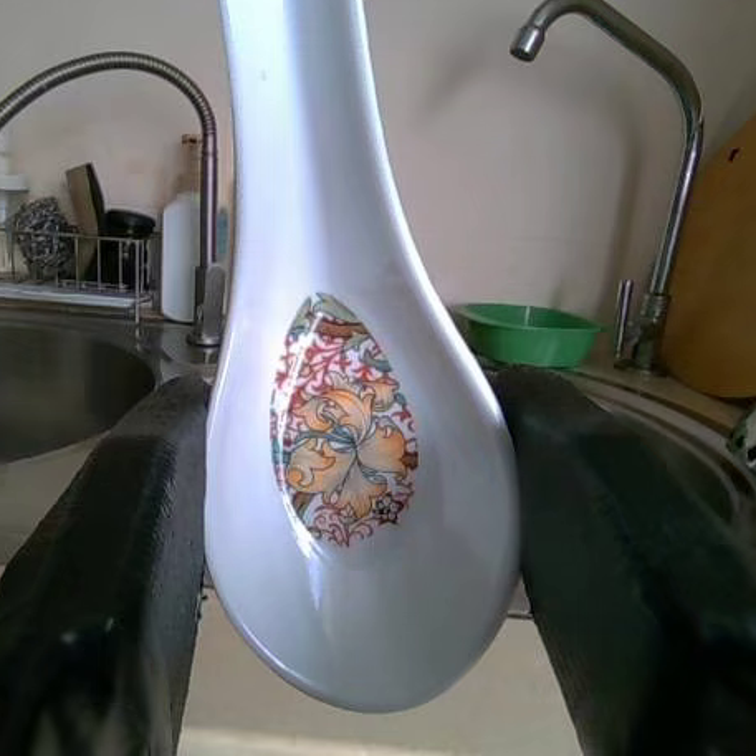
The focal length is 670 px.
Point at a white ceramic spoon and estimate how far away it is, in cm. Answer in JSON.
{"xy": [359, 515], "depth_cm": 10.4}
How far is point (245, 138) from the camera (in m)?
0.09
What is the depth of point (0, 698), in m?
0.06
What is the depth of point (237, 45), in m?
0.09
